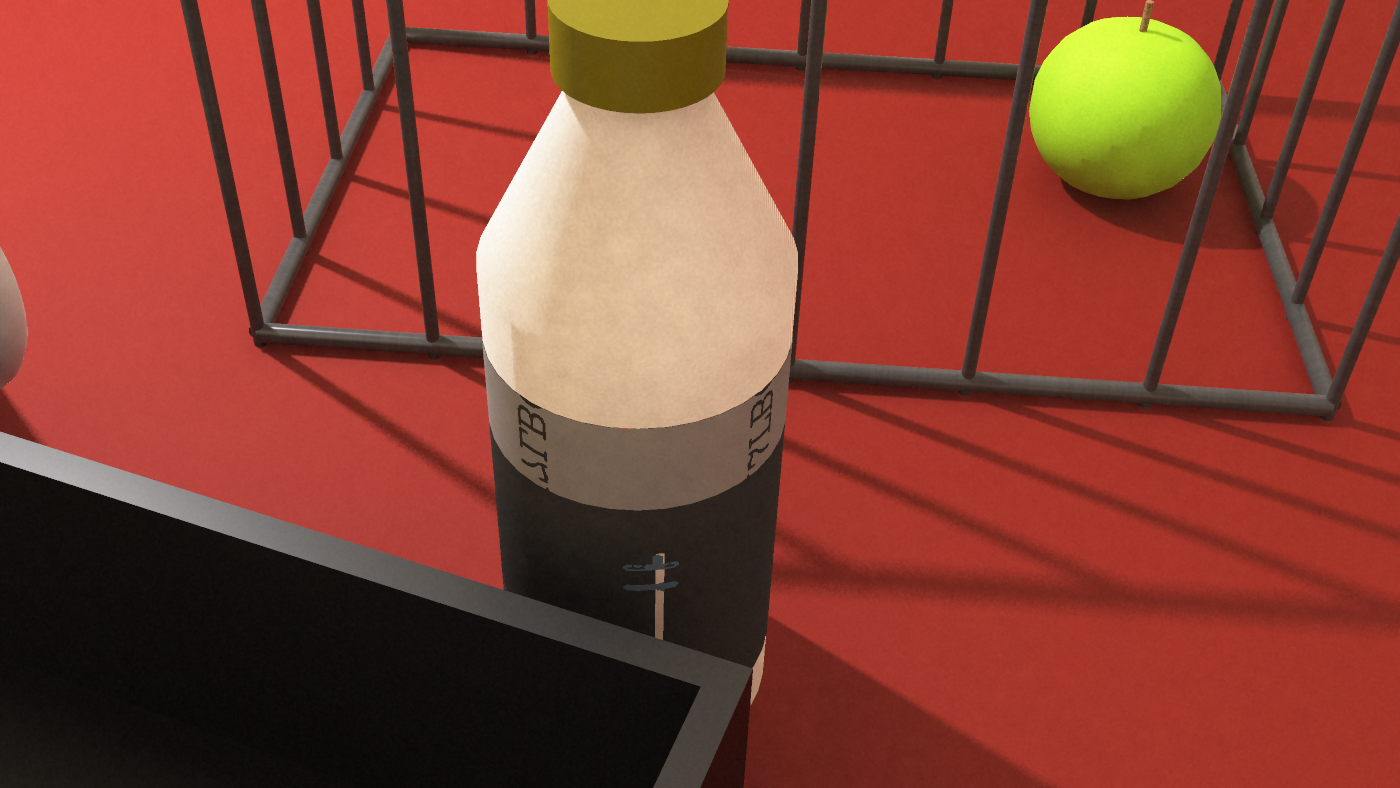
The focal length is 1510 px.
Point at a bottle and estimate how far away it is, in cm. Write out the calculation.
Pixel: (640, 338)
Edge pixels: (482, 332), (790, 357)
Size in the image = √((790 - 482)² + (357 - 332)²) = 309 px
Actual size ≈ 5.8 cm
Depth = focal length · actual size / size in the image = 1510 · 5.8 / 309 = 28.3 cm
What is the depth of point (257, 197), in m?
0.504
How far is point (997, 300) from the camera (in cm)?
47.3
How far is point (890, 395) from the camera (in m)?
0.438
